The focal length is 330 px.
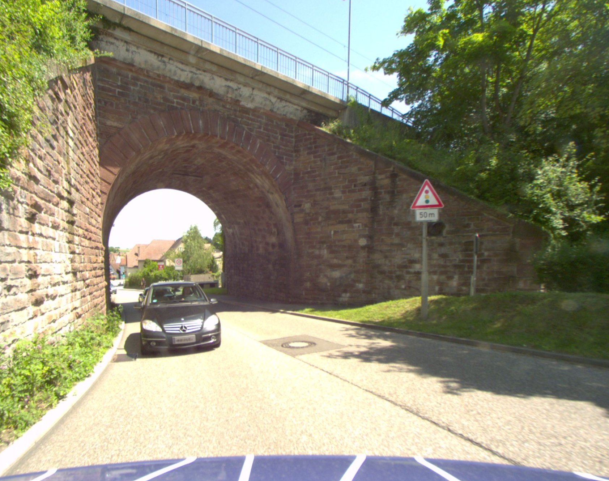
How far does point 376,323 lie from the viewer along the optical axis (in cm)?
1022

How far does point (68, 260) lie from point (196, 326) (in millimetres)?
2976

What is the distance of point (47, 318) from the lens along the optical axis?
4.78 metres

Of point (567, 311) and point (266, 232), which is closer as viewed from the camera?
point (567, 311)

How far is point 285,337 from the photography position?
901 centimetres

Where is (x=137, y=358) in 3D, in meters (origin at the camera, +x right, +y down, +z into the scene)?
(-3.80, 2.63, 6.66)

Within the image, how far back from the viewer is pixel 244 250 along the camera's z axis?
67.9 ft

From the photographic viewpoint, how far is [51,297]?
4999 mm

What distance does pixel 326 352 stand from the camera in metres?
7.20

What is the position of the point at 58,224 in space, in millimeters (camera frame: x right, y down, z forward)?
(-4602, -351, 5602)

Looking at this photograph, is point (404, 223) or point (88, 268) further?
point (404, 223)

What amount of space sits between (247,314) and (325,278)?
375cm

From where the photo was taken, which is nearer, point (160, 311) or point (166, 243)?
point (160, 311)

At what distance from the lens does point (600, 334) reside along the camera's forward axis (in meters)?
6.29

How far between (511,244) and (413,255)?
2.94 meters

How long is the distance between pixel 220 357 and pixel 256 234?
40.5ft

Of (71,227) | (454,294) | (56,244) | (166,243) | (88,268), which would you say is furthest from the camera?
(166,243)

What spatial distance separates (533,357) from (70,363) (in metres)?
7.83

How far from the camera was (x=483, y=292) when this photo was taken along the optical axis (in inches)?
488

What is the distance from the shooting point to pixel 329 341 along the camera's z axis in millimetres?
8399

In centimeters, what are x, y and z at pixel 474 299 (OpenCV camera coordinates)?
(490, 182, 1057)

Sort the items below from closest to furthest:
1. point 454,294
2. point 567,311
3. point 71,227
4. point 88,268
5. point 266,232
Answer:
point 71,227, point 567,311, point 88,268, point 454,294, point 266,232

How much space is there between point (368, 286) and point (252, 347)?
7.27 m
